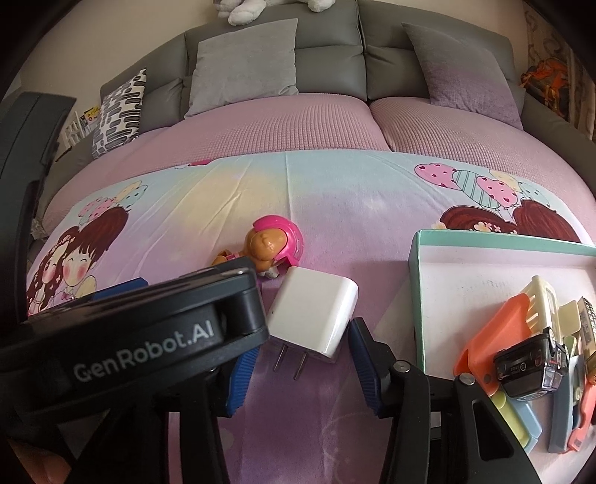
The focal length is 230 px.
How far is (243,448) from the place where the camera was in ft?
0.295

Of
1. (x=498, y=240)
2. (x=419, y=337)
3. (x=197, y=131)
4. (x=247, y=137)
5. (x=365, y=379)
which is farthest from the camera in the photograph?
(x=197, y=131)

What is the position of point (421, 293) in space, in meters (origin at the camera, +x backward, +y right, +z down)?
(-0.105, 0.060, 0.016)

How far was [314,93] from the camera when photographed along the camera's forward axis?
628 mm

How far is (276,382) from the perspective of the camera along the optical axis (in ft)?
0.373

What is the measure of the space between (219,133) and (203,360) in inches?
19.33

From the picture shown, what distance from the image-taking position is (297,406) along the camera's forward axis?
104 mm

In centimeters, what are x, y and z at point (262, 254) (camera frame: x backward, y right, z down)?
(-13.2, -2.3, -0.5)

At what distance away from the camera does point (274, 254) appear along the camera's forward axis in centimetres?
13.5

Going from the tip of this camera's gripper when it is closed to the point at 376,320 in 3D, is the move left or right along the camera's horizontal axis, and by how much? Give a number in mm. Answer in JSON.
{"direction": "right", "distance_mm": 43}

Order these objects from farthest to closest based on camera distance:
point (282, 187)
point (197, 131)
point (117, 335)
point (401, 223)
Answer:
point (197, 131) → point (282, 187) → point (401, 223) → point (117, 335)

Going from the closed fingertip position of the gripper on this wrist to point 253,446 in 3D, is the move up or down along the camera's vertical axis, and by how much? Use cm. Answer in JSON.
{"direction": "down", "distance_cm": 6.1}

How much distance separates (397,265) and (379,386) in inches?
4.02

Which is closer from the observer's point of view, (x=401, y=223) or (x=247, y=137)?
(x=401, y=223)

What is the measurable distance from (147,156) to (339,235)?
21.57 inches

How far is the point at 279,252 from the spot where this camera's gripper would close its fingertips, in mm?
46

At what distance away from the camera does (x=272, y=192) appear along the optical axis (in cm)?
22.0

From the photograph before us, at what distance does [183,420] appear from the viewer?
47mm

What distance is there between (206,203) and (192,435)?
0.226 m

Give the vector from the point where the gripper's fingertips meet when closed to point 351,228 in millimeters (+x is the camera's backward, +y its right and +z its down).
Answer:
(-48, 38, -64)

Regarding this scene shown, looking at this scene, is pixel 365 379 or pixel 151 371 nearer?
pixel 151 371

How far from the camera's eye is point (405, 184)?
8.20 inches

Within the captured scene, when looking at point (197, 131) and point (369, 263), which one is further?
point (197, 131)

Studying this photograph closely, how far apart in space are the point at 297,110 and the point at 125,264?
46.9 cm

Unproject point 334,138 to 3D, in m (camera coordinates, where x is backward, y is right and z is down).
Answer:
(-0.337, 0.054, -0.206)

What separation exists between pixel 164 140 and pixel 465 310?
71.7cm

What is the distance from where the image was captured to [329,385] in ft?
0.359
